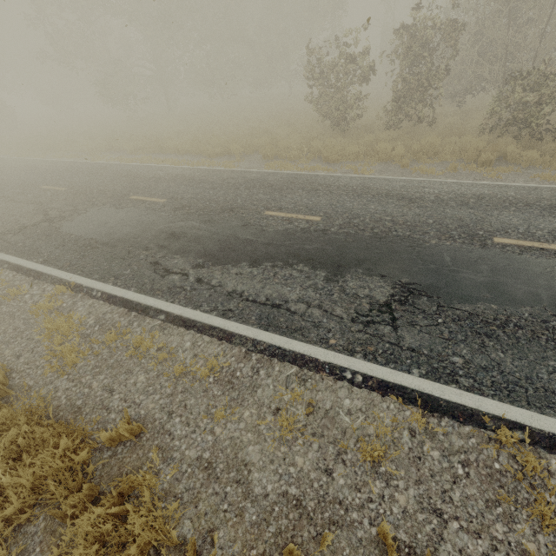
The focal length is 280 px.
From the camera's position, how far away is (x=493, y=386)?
323cm

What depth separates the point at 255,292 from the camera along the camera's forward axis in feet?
16.0

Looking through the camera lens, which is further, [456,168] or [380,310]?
[456,168]

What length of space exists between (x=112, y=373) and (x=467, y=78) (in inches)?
881

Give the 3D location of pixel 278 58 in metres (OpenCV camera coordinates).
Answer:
(0.04, -20.64, 26.16)

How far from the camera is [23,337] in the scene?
15.8ft

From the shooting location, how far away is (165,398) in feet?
12.0

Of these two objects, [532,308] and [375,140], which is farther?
[375,140]

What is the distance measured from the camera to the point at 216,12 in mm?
22203

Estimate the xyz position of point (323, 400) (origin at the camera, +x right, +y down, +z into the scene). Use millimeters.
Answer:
(563, 1507, 3432)

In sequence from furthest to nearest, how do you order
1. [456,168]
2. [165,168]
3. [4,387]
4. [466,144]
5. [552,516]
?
[165,168] → [466,144] → [456,168] → [4,387] → [552,516]

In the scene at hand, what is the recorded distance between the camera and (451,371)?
3.42 metres

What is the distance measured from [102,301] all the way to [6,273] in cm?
324

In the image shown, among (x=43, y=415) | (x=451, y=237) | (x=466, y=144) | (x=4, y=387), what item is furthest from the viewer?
(x=466, y=144)

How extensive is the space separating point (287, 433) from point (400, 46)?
51.5 feet

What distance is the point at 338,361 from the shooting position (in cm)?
369

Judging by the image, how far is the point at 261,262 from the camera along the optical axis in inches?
218

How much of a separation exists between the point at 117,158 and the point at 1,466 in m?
15.3

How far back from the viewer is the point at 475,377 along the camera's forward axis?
333cm

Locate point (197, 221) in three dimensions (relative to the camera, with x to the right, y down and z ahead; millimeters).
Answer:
(-2096, -1484, 7250)

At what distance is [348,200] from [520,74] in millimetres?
9155

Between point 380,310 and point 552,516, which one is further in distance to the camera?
point 380,310

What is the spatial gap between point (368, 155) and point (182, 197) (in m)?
7.57
